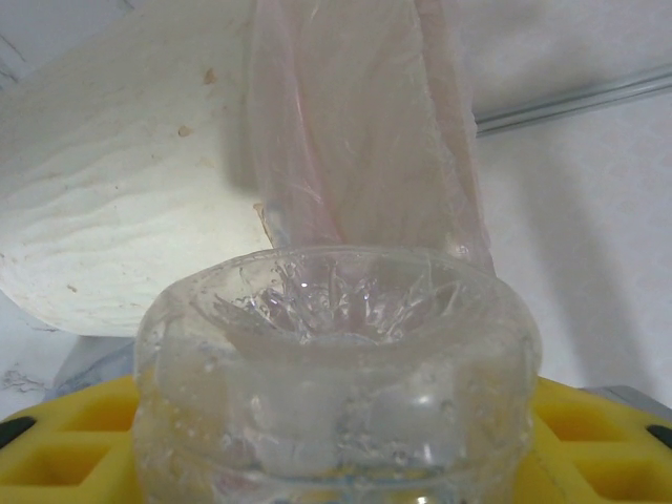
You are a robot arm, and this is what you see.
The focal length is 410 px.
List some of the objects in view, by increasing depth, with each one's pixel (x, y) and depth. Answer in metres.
- pink plastic bag: [362, 126]; 0.138 m
- white melon: [126, 170]; 0.190 m

